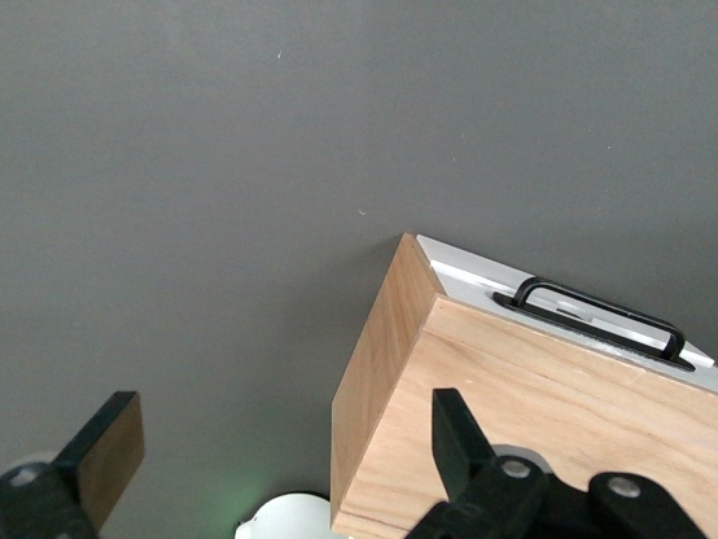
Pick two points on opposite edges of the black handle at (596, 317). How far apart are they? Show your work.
Physical span ≈ 16.5 cm
Edge pixels: (517, 290), (683, 347)
Span in the image = √((683 - 517)² + (347 - 290)²) = 176 px
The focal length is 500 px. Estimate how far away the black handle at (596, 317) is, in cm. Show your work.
Distance = focal length · physical span / span in the image = 500 · 16.5 / 176 = 46.9 cm
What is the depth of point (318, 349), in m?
0.659
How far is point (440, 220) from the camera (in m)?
0.611
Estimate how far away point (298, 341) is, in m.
0.658
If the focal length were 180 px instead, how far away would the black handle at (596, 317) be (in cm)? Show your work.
Distance = focal length · physical span / span in the image = 180 · 16.5 / 176 = 16.9 cm
